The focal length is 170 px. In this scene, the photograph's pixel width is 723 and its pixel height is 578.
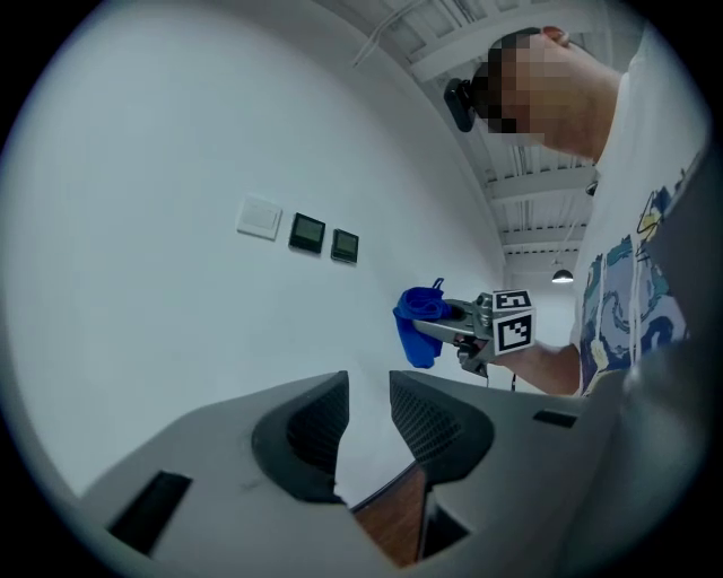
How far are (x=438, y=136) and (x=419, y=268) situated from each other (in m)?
1.35

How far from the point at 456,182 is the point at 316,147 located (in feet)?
4.44

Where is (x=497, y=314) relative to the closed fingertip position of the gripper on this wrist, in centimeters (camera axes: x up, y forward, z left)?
(1.6, 9.5, -18.2)

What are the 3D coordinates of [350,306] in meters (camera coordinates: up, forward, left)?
(-0.055, 0.503, 0.038)

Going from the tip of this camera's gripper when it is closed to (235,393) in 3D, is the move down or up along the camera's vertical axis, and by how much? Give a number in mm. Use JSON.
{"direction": "down", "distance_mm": 182}

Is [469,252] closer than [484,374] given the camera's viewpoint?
No

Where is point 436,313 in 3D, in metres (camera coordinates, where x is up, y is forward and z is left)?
(-0.037, 0.239, -0.108)

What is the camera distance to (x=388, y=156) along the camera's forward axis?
0.65 metres

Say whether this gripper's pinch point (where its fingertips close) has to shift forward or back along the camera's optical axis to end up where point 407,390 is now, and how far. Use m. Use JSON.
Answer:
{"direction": "back", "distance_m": 0.022}

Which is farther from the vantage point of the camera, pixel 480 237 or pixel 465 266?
pixel 480 237

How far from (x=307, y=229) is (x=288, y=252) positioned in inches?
3.10

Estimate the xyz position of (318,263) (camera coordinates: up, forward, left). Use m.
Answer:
(0.065, 0.441, 0.121)

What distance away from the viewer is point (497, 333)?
0.646 feet

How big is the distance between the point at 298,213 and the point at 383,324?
43.9 cm

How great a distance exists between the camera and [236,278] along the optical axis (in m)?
0.32

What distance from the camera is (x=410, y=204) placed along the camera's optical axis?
0.73m

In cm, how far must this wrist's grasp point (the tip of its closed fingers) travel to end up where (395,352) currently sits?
56.4

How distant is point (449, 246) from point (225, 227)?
109.8 centimetres

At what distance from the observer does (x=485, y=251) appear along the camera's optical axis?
173.9cm

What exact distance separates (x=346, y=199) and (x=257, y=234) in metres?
0.30

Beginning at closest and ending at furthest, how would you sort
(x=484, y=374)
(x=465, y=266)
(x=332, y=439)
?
(x=332, y=439) → (x=484, y=374) → (x=465, y=266)

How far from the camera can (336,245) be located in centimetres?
47.3

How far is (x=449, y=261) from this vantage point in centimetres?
98.2

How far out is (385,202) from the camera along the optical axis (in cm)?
62.2

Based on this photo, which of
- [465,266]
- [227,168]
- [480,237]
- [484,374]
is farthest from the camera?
[480,237]

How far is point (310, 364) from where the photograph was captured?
412 millimetres

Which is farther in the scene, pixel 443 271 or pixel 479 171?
pixel 479 171
